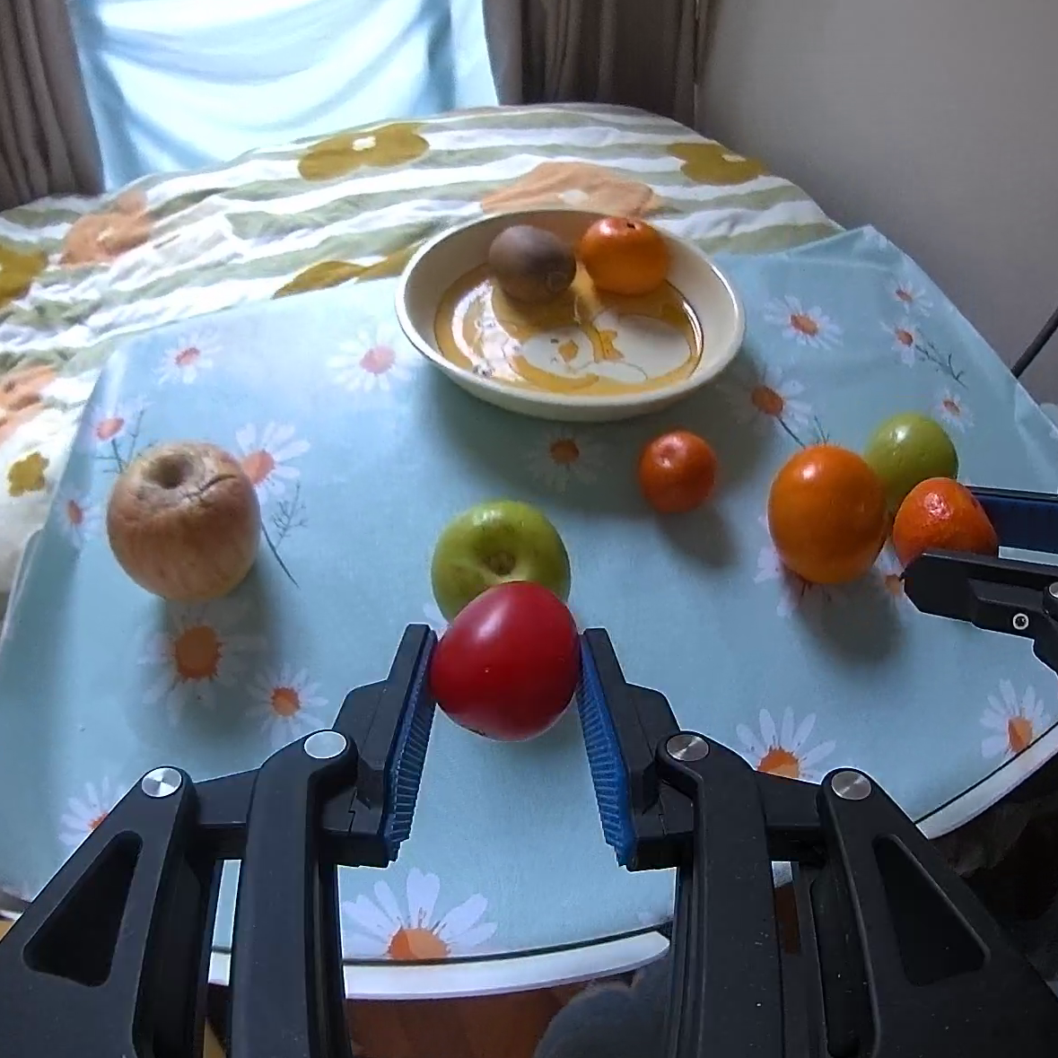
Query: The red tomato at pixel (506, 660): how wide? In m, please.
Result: 0.030 meters
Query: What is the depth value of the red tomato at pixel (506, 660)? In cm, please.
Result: 10.2 centimeters
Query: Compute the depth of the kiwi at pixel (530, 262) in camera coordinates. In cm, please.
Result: 30.5 centimeters
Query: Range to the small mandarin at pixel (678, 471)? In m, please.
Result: 0.229 meters
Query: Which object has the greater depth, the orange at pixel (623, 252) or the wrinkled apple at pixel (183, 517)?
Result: The orange
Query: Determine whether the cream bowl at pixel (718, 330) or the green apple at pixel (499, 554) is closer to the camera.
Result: The green apple
